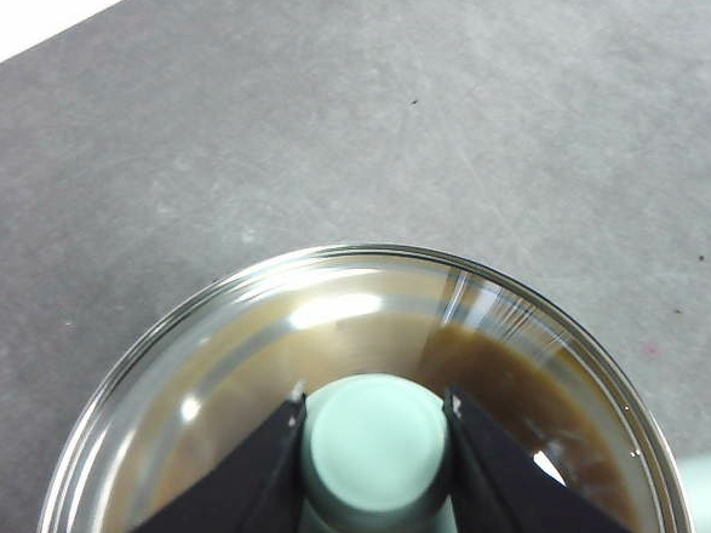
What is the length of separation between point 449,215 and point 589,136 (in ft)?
0.479

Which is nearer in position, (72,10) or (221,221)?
(221,221)

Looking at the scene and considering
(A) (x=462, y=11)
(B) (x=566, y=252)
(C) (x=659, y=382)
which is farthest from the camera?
(A) (x=462, y=11)

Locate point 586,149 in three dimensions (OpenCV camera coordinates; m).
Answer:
(0.182, -0.092, 0.428)

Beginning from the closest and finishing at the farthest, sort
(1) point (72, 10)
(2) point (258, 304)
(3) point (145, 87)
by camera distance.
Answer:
1. (2) point (258, 304)
2. (3) point (145, 87)
3. (1) point (72, 10)

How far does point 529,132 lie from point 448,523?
1.262ft

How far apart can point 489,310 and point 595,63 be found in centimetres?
41.6

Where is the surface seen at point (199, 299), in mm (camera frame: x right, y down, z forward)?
(-46, 10, 164)

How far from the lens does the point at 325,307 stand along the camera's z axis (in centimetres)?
17.1

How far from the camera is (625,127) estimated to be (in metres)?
0.443

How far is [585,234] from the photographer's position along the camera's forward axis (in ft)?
1.250

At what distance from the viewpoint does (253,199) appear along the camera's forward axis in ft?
1.278

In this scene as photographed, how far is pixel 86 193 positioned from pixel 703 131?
1.557 feet

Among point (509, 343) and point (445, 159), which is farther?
point (445, 159)

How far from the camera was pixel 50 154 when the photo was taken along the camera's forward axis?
1.332 ft

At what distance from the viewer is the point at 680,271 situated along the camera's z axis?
364 mm

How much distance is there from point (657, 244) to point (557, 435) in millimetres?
283

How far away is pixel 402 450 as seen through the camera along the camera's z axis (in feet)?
0.336

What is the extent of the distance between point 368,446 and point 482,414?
23mm

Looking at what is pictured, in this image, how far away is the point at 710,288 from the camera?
1.172ft

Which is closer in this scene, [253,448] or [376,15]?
[253,448]

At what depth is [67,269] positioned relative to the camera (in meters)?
0.351

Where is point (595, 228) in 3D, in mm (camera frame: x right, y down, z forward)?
(169, -27, 384)
